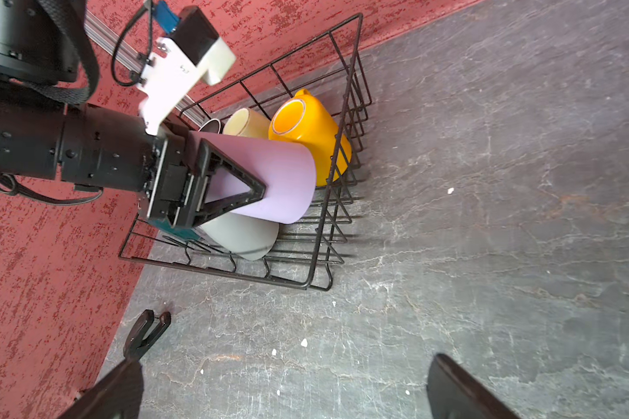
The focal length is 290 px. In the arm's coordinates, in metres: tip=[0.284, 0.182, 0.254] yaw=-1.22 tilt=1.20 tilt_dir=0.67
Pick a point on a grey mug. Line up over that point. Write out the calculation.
Grey mug: at (243, 237)
Where the gripper would land: (460, 413)
Offset right in the picture ≈ -0.193 m
Offset up in the picture ≈ 0.190 m
Picture right, in the arm's axes = (cos(yaw), sin(yaw)) = (cos(-1.22), sin(-1.22)) = (0.344, -0.939)
Picture up, in the arm's axes = (-sin(yaw), cos(yaw)) = (0.939, 0.344)
Move = offset right × picture right + offset up × picture up = -0.193 × (0.344, -0.939) + 0.190 × (0.939, 0.344) = (0.112, 0.247) m
Goal = tip + move = (0.284, 0.182) + (0.112, 0.247) = (0.396, 0.429) m
Distance to move = √(0.112² + 0.247²) = 0.271 m
Lined up already (within 0.02 m)? 0.271 ≥ 0.02, so no
